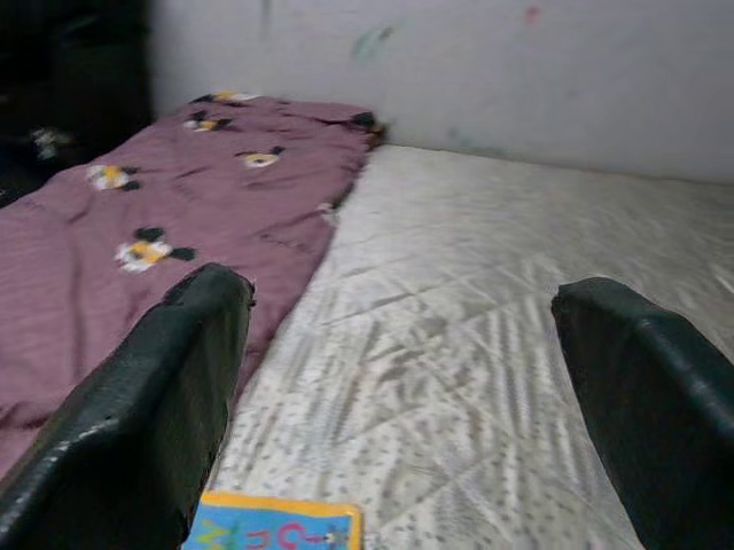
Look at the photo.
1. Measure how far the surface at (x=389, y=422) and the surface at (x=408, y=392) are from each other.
53 mm
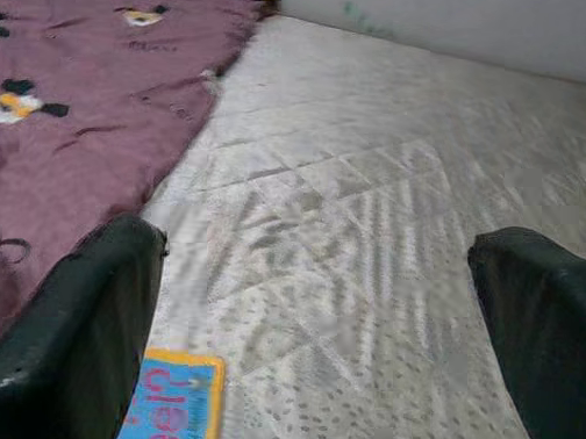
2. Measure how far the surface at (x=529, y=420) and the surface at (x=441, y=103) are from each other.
1097 mm
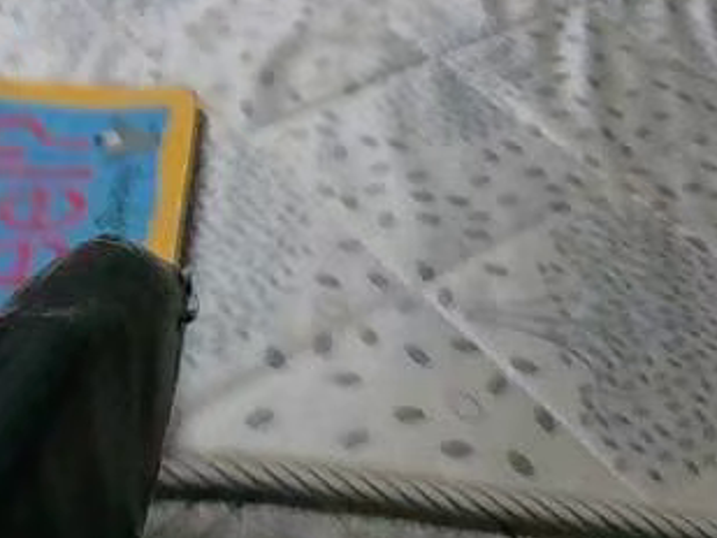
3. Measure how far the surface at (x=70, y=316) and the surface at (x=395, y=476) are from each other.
187 mm
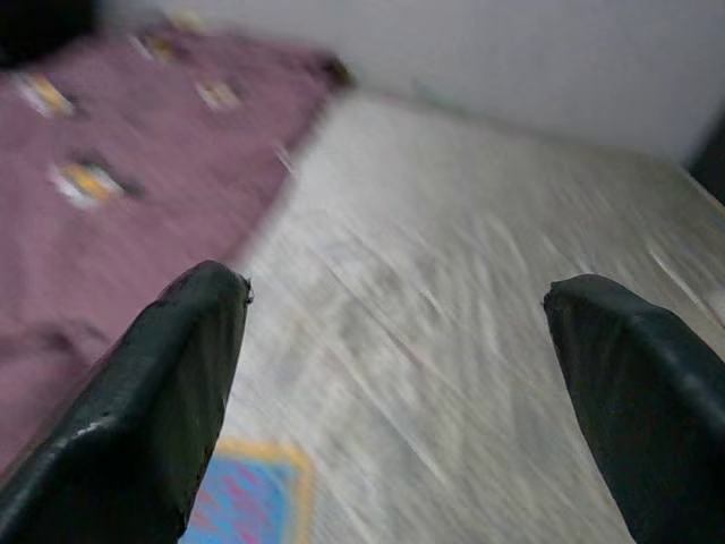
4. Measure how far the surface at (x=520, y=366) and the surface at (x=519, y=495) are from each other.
181 mm
